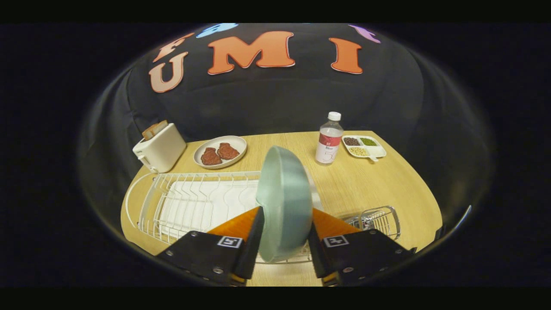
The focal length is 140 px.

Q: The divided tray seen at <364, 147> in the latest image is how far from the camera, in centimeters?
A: 45.5 cm
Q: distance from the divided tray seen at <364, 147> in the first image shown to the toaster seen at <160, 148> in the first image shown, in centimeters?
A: 74.1 cm
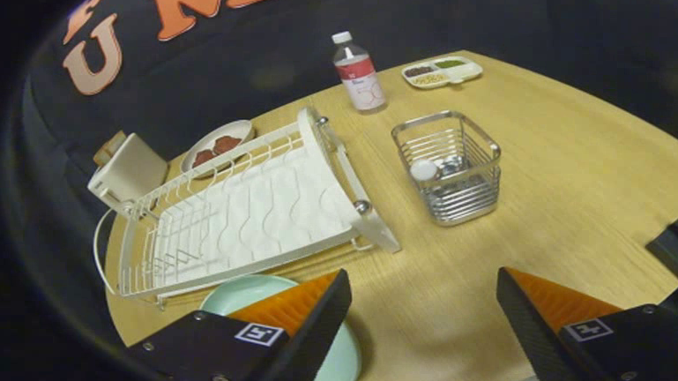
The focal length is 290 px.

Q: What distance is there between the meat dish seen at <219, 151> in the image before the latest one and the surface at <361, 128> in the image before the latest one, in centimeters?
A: 69.5 cm
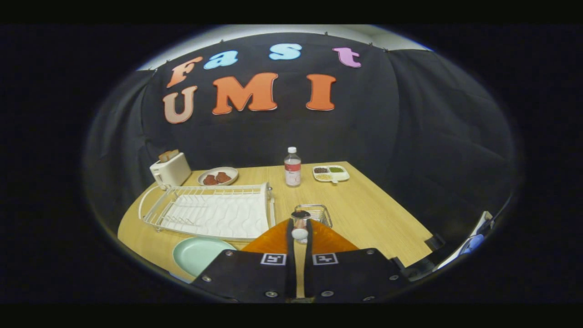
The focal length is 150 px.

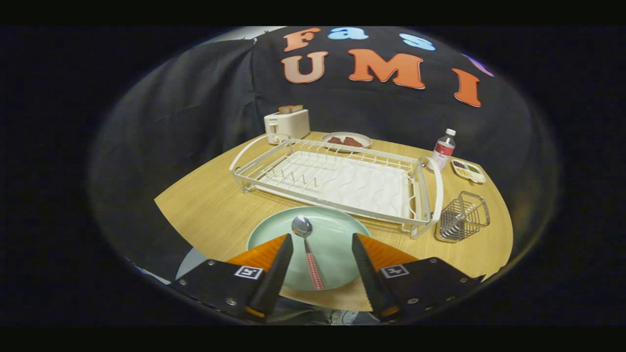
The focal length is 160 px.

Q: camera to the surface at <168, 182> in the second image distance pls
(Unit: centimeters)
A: 44.3 cm
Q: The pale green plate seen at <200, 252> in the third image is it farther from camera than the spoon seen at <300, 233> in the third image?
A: Yes
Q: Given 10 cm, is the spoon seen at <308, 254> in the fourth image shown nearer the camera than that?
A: No
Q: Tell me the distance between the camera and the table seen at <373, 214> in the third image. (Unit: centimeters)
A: 40.5 cm
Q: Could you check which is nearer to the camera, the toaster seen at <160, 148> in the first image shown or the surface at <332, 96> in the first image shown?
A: The toaster seen at <160, 148> in the first image shown
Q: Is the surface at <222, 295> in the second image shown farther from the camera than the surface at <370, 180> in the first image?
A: No
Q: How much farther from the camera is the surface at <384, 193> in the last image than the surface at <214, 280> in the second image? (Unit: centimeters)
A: 8.0 cm
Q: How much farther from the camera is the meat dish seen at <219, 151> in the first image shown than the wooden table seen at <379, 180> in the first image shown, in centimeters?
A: 13.5 cm
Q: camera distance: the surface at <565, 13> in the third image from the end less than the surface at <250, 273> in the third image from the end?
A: No
